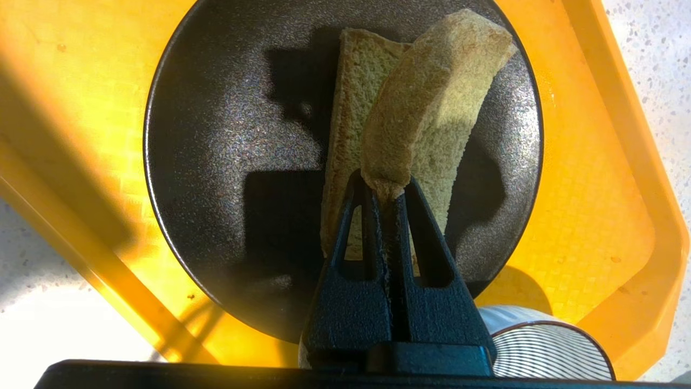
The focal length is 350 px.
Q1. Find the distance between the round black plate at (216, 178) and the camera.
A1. around 14.9 cm

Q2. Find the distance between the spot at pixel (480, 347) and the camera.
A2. around 6.9 cm

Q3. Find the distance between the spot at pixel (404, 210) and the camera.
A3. around 10.1 cm

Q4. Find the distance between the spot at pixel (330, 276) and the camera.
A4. around 8.4 cm

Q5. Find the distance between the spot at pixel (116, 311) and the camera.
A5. around 15.8 cm

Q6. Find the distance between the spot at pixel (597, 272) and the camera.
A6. around 22.8 cm

